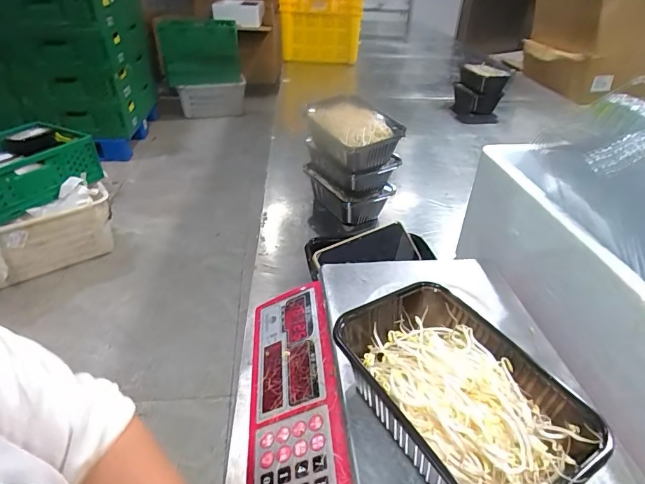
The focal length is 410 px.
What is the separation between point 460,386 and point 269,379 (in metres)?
0.216

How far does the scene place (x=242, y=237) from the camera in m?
2.162

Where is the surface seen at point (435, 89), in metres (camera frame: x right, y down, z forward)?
(0.475, -0.640, 1.723)

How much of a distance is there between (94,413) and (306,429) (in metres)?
0.177

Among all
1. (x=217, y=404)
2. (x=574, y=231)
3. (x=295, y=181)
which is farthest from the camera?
(x=217, y=404)

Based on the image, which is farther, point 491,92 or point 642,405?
point 491,92

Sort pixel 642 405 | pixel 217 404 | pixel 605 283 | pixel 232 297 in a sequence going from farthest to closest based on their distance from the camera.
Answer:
pixel 232 297
pixel 217 404
pixel 605 283
pixel 642 405

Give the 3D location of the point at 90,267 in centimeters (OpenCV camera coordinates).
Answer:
(-111.2, 12.4, 197.2)

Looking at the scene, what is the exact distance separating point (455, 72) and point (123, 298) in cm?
182.6

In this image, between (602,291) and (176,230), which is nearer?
(602,291)

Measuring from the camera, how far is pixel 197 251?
7.112ft

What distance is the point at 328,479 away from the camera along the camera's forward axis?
1.092 ft

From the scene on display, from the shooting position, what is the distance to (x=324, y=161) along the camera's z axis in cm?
78.1

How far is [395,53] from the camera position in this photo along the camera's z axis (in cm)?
200.2

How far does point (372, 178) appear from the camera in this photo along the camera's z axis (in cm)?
73.9

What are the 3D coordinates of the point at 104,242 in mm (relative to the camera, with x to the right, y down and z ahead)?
(-1066, 5, 2005)

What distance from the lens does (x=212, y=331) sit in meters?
1.801

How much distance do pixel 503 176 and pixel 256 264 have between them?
39.9 centimetres

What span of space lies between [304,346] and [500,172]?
34.5 centimetres

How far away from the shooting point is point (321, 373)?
16.37 inches

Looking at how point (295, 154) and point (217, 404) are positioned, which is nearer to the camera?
point (295, 154)

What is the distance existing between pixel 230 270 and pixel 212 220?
17.59 inches

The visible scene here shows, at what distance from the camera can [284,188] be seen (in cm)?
98.1
